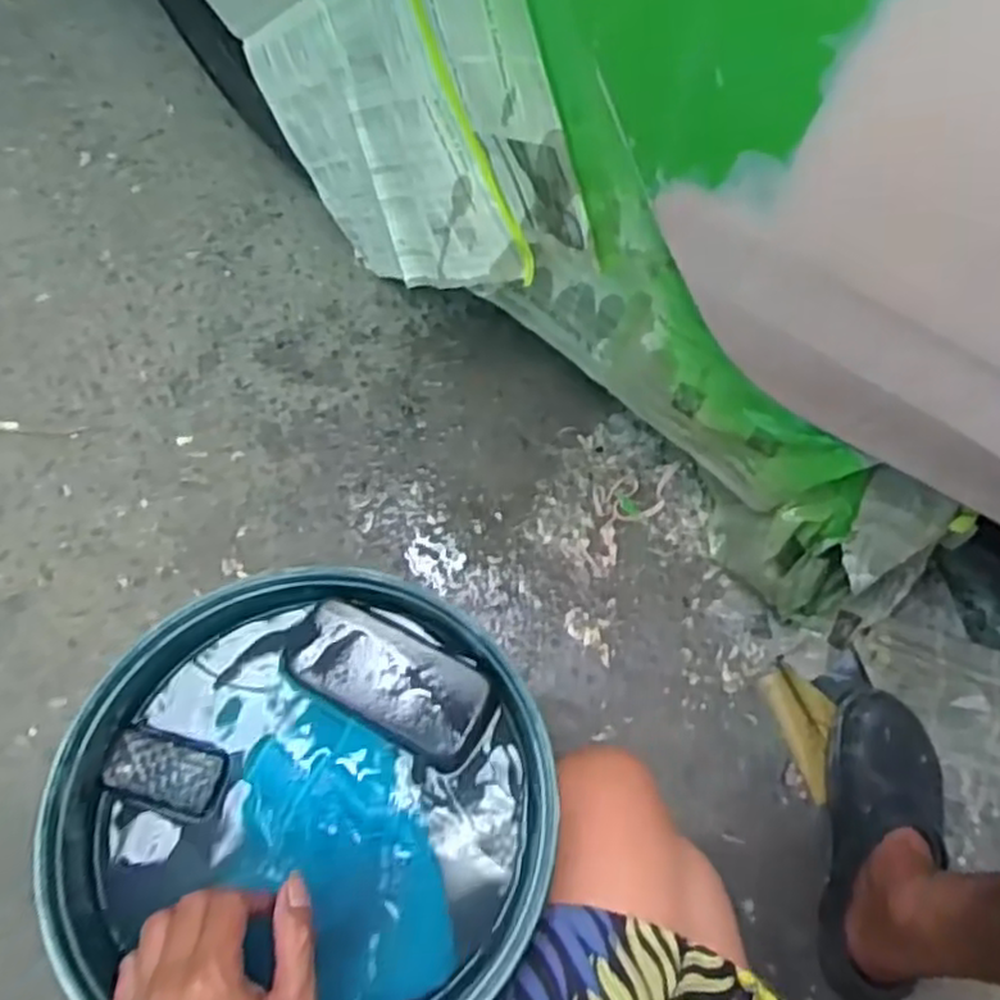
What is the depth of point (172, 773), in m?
0.543
